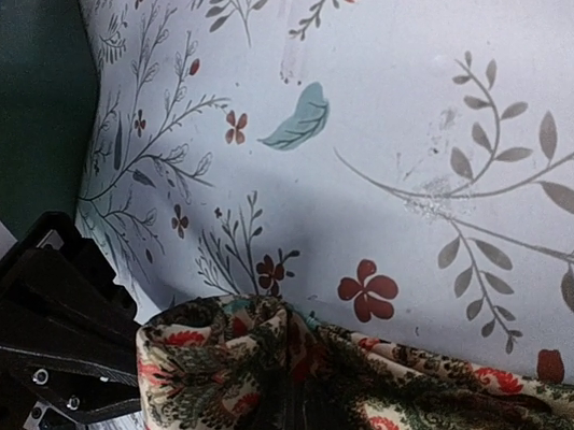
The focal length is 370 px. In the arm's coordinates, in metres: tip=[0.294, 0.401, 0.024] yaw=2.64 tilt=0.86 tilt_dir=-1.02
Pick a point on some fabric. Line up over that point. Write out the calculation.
Fabric: pixel (402, 391)
Where the gripper would land: (295, 389)
Offset right in the picture ≈ 0.031 m
Offset up in the picture ≈ 0.009 m
Picture right, in the arm's axes = (cos(yaw), sin(yaw)) = (cos(2.64), sin(2.64)) = (-0.877, 0.481)
Picture up, in the arm's axes = (-sin(yaw), cos(yaw)) = (-0.481, -0.877)
Move = offset right * picture right + offset up * picture up = 0.031 * (-0.877, 0.481) + 0.009 * (-0.481, -0.877) = (-0.032, 0.007) m
Target = tip + move = (0.294, 0.401) + (-0.032, 0.007) = (0.262, 0.408) m
Length of the move = sqrt((-0.032)^2 + 0.007^2) = 0.033 m
Lined up already (within 0.02 m)? 0.033 >= 0.02, so no
